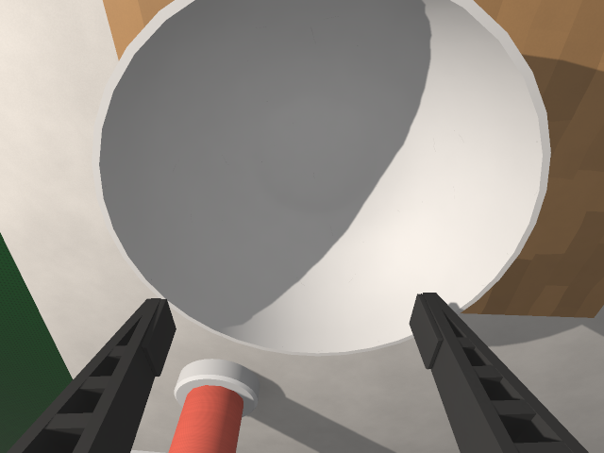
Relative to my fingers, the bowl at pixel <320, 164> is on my right.
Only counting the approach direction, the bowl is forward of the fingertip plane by 13 centimetres.
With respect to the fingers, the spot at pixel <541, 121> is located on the right.
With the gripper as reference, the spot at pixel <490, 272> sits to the right.
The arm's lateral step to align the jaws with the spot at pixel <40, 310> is 24 centimetres left.
